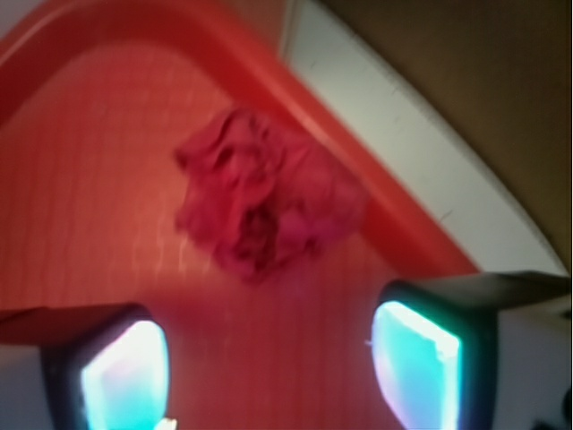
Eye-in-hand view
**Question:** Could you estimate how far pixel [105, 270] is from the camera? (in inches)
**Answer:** 3.9 in

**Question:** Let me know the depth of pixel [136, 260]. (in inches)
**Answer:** 3.9 in

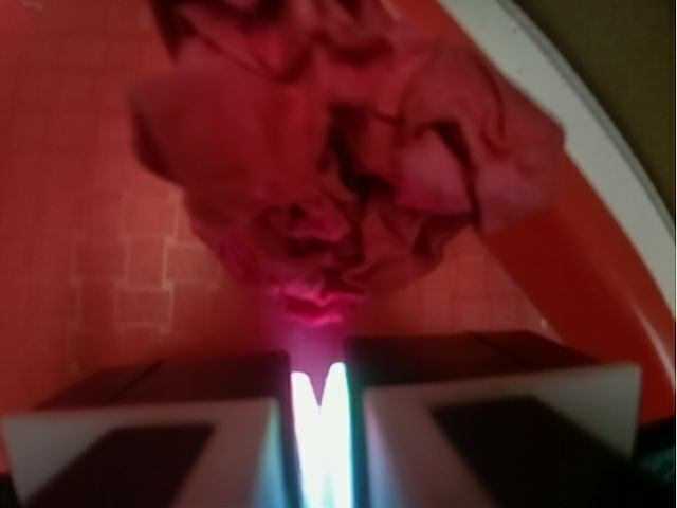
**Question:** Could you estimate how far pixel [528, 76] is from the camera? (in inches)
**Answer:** 3.4 in

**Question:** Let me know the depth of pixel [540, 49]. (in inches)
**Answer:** 3.4 in

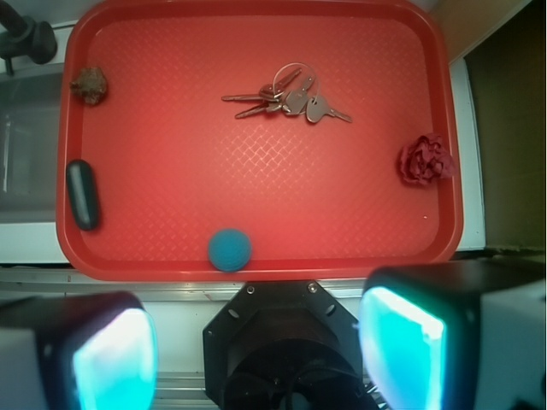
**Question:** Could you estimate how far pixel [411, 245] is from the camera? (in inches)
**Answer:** 11.3 in

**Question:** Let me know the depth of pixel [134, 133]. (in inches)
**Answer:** 11.5 in

